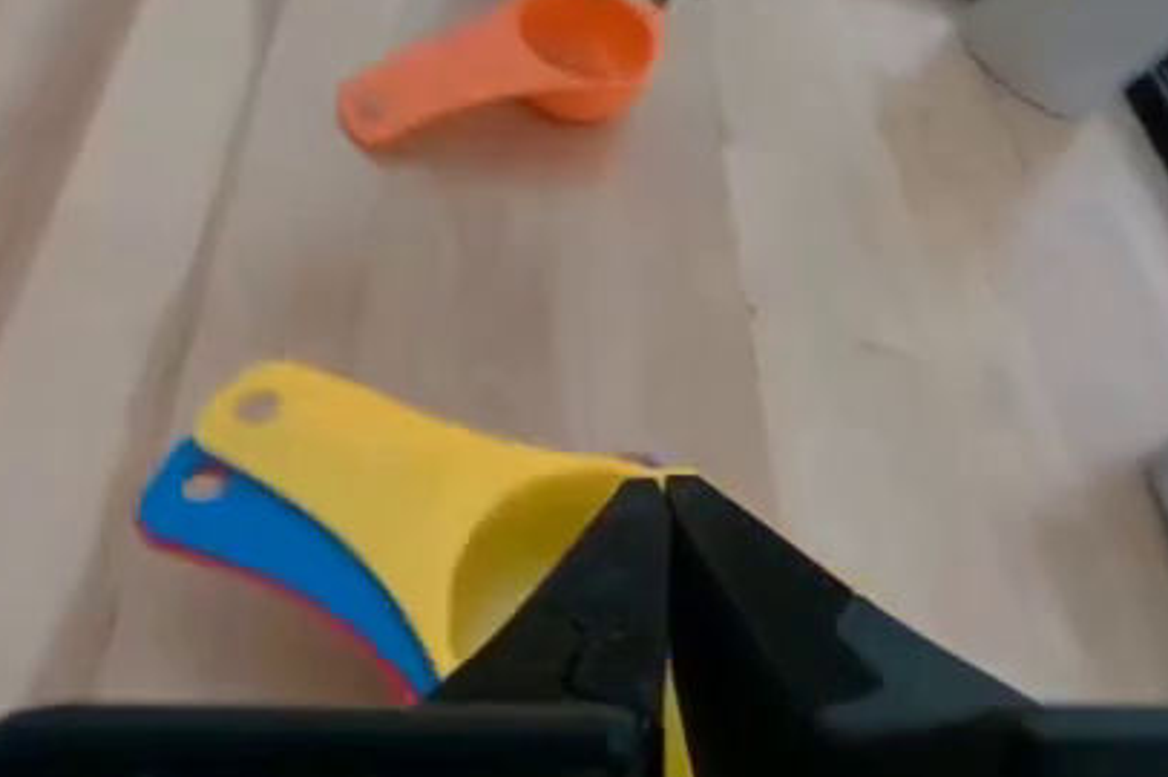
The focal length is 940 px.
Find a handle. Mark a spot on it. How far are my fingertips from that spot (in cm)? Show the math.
Where the fingertips would meet: pixel (658, 518), depth ≈ 10.9 cm
Handle: pixel (476, 70), depth ≈ 34.1 cm
Ahead = object depth - fingertip depth = 34.1 - 10.9 = 23.2 cm
Right of the fingertips ≈ -4.4 cm
Down from the fingertips ≈ -12.4 cm
Distance = √(ahead² + right² + down²) = √(23.2² + (-4.4)² + (-12.4)²) = 26.7 cm
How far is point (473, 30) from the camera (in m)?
0.349
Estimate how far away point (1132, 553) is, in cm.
34.6
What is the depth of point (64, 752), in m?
0.035
